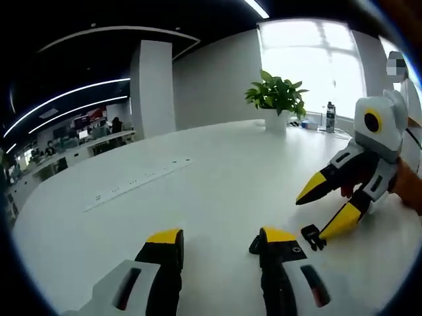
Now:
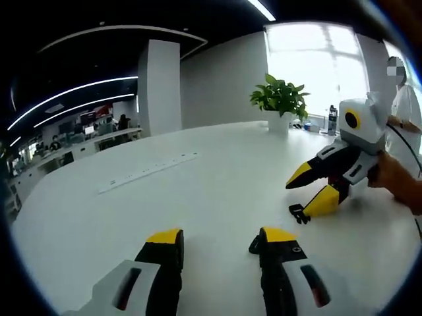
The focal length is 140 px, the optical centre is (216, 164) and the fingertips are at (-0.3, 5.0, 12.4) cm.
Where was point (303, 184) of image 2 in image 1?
[315, 198]
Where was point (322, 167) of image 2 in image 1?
[337, 178]
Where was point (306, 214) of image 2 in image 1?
[321, 238]
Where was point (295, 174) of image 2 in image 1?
[307, 187]
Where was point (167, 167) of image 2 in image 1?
[163, 174]
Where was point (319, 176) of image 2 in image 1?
[333, 188]
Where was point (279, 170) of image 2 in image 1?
[276, 170]
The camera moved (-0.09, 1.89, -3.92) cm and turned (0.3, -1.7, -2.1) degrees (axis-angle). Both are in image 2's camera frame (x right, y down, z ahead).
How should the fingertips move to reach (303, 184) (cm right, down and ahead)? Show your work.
Match in image 1: (315, 198)
Lens distortion: too large to triangulate
Depth: about 18.0 cm
Right of the camera: about 13.2 cm
Down from the camera: about 3.0 cm
Offset = (right, down, depth) - fingertips = (13.2, 3.0, 18.0) - (-0.3, 5.0, 12.4) = (13.5, -2.0, 5.6) cm
Between the fingers? no
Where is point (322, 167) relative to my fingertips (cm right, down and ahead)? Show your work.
Match in image 1: (337, 178)
Lens distortion: too large to triangulate
Depth: about 16.4 cm
Right of the camera: about 15.9 cm
Down from the camera: about 0.4 cm
Offset = (right, down, depth) - fingertips = (15.9, 0.4, 16.4) - (-0.3, 5.0, 12.4) = (16.2, -4.6, 4.0) cm
Between the fingers? no
